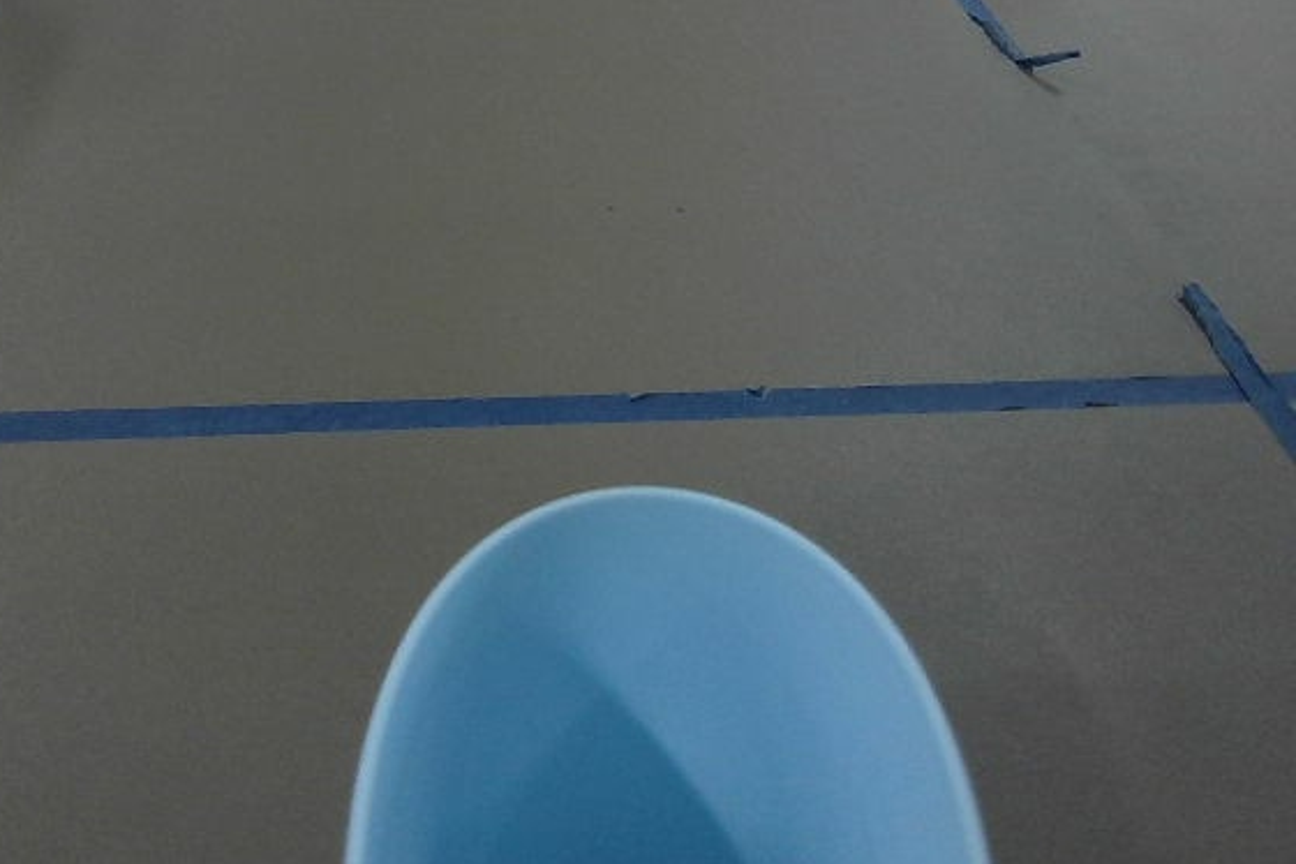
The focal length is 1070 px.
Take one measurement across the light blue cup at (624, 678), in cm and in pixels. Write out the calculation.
Physical size ≈ 7.8 cm
Edges: (386, 678), (925, 678)
Size in the image = 925 - 386 = 539 px
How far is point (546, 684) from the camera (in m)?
0.176
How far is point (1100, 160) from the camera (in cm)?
36.1
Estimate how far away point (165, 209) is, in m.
0.324
